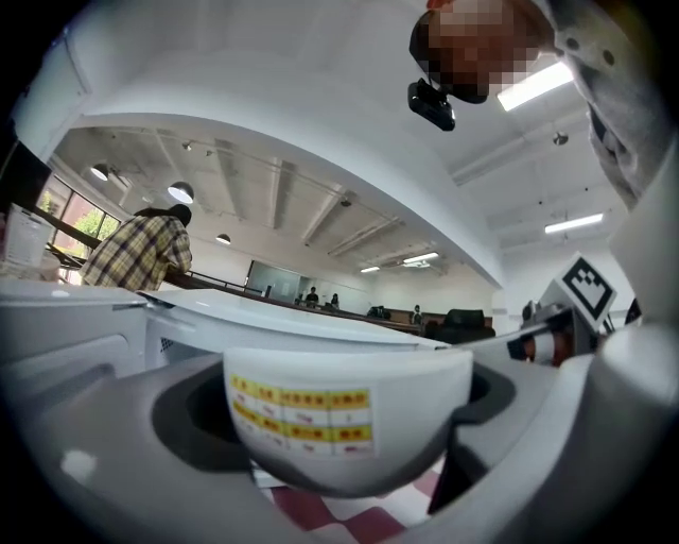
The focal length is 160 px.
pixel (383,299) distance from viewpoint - 19 feet
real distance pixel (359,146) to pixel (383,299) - 17 feet
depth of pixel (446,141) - 7 feet
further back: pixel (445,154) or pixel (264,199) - Pixel (264,199)
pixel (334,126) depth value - 5 feet
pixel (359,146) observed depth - 5 feet
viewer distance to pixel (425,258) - 16 feet
